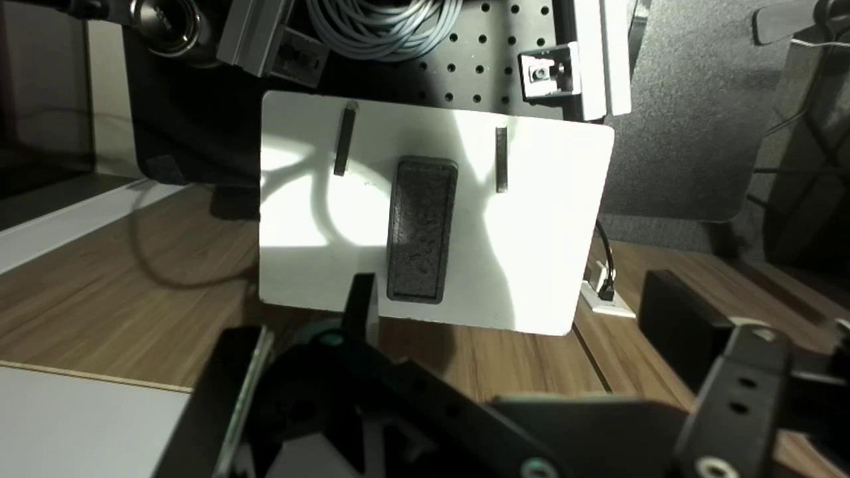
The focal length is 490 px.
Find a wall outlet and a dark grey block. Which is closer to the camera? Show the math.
Wall outlet: pixel (608, 307), depth ≈ 96.3 cm
Dark grey block: pixel (422, 232), depth ≈ 43.0 cm
Compare the depths: 43.0 < 96.3
Closer to the camera: dark grey block
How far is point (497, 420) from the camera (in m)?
0.08
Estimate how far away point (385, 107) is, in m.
0.42
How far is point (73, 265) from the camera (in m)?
0.82
